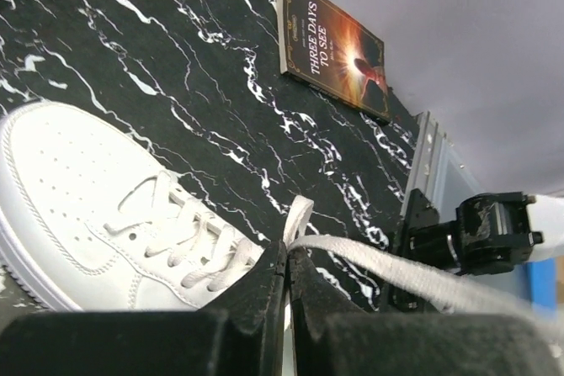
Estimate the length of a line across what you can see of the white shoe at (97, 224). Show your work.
Actual size ≈ 10.5 cm
Opposite edges: (35, 298), (153, 159)
Size in pixels = √((153 - 35)² + (298 - 159)²) = 182 px
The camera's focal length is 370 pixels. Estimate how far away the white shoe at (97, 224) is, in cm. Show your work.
Depth = focal length · actual size / size in pixels = 370 · 10.5 / 182 = 21.3 cm
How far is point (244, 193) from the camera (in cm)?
34.4
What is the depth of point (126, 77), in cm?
29.8
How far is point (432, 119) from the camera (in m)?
0.671
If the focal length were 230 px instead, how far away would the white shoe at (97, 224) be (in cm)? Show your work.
Depth = focal length · actual size / size in pixels = 230 · 10.5 / 182 = 13.3 cm
